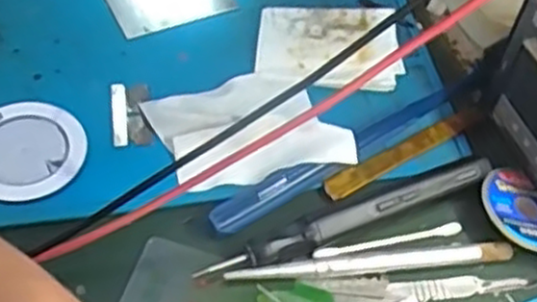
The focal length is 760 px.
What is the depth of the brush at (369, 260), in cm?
33.1
